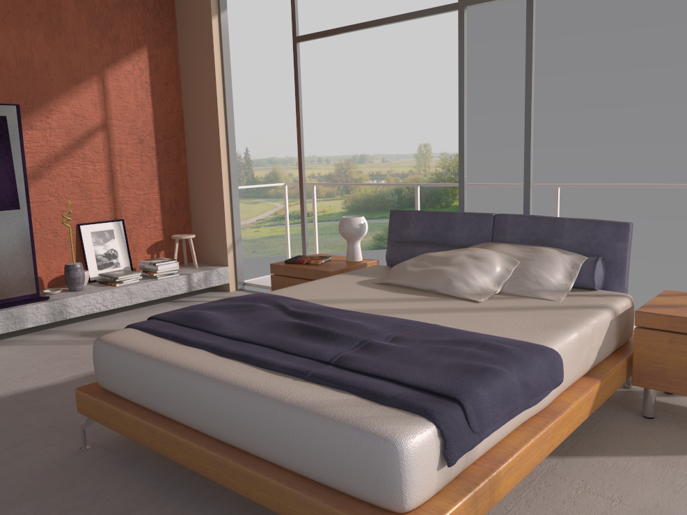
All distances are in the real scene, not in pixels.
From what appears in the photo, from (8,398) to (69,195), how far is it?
248 cm

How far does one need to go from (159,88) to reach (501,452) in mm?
5335

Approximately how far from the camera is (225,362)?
247 centimetres

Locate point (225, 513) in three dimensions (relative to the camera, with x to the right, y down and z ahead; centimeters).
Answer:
(-46, 100, 241)

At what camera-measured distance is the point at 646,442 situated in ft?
9.39

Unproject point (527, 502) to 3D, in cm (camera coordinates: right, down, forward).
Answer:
(72, 96, 242)

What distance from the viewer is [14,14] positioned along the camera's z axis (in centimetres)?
520

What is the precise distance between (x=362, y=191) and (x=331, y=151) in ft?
6.33

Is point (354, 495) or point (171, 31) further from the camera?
point (171, 31)

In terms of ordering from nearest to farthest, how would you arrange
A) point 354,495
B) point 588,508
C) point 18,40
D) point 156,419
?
point 354,495
point 588,508
point 156,419
point 18,40

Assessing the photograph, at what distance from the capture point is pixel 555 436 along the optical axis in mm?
2442

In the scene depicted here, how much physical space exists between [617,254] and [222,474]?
8.18 feet

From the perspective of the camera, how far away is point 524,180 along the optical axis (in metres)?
4.31

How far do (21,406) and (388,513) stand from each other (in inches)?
104

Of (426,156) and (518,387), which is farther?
(426,156)

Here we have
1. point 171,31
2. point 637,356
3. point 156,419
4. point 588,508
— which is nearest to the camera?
point 588,508

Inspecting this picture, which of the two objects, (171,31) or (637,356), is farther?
(171,31)

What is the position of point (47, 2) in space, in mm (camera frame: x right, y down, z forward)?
(-2574, -2220, 5389)

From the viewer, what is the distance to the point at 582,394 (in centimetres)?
268

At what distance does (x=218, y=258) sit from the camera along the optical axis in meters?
6.49

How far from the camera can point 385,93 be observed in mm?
23284

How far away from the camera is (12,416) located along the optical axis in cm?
343

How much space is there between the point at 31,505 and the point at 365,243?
854 inches
